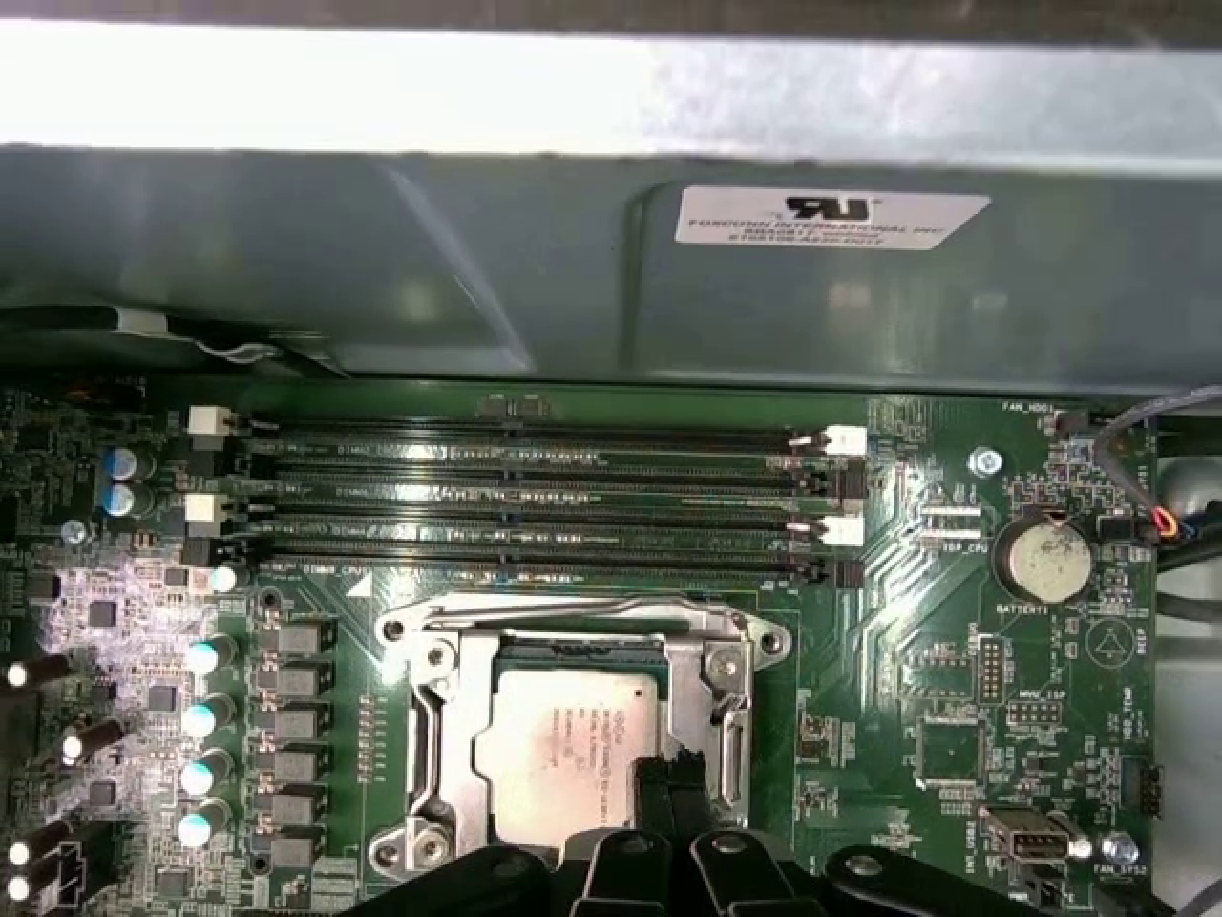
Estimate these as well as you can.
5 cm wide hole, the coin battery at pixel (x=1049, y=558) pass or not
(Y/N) Y
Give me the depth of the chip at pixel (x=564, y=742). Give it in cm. 18.0 cm
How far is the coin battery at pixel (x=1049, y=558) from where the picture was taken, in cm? 18.1 cm
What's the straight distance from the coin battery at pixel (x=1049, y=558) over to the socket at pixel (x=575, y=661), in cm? 11.7 cm
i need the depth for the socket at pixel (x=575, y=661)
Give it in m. 0.184 m
